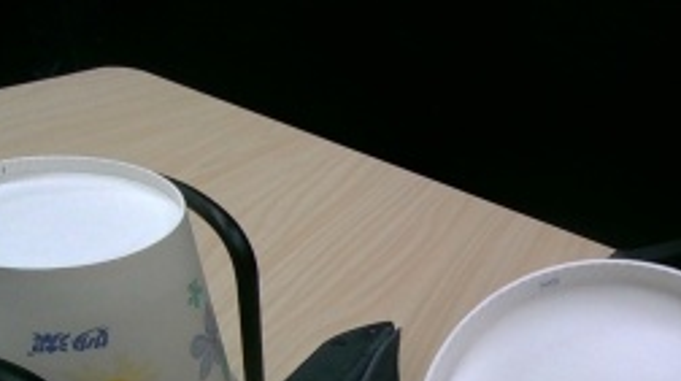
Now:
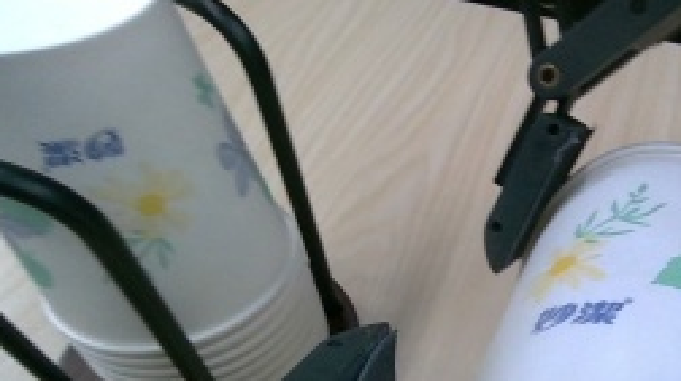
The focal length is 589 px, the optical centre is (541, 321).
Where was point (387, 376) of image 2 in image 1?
on the gripper
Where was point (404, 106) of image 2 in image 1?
[373, 273]
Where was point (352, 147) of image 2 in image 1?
[316, 305]
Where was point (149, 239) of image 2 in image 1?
out of view
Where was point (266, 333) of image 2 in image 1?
out of view
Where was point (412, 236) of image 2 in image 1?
out of view
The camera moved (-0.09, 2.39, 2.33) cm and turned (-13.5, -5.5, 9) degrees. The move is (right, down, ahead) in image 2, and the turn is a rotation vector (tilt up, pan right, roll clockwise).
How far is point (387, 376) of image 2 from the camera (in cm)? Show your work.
Same point in image 1: it moves with the camera, so can't triangulate
Estimated depth: about 11.2 cm
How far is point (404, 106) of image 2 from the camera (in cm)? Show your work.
Same point in image 1: (373, 273)
Lens distortion: small
With the camera's turn undone = (373, 273) rotated by (13.5, 5.5, -9) degrees = (410, 155)
Parallax in y = 155 - 106 = 49 px
Pixels from centre = 155 - 321 = -166 px
Depth = (focal length * move down - pixels from centre * move ahead) / parallax = (589 * 2.39 - (-166) * 2.33) / 49 = (1407.71 - (-386.78)) / 49 = 1794.49 / 49 = 36.6 cm
